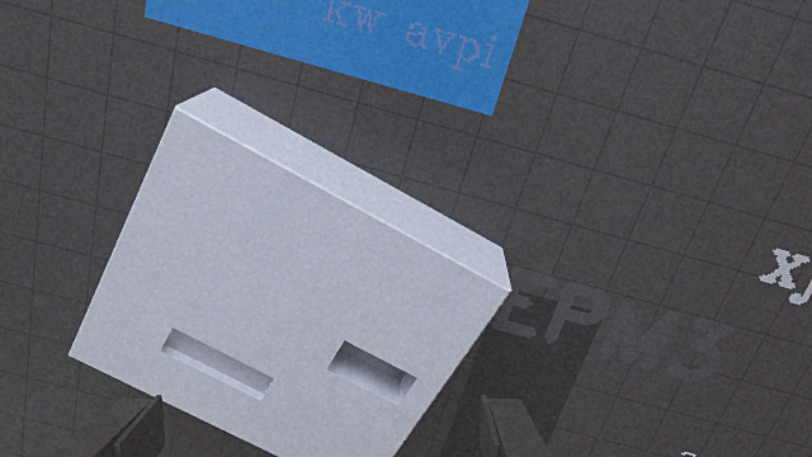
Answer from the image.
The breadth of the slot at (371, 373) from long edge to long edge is 0.010 m.
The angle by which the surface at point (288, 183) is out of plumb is 90°.
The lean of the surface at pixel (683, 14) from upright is 90°.
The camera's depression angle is 69°.
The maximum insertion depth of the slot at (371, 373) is 0.011 m.
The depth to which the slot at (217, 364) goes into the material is 0.003 m.
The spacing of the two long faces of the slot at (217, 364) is 0.008 m.
